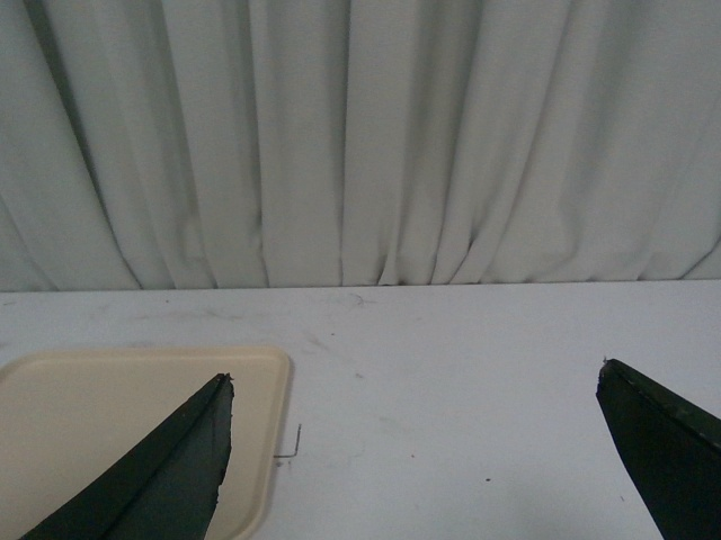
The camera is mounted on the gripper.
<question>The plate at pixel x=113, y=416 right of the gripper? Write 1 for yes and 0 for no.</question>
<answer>0</answer>
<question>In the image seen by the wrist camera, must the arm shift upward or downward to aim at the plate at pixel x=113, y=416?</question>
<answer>down</answer>
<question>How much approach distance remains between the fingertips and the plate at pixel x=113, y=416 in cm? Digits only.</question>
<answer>22.4</answer>
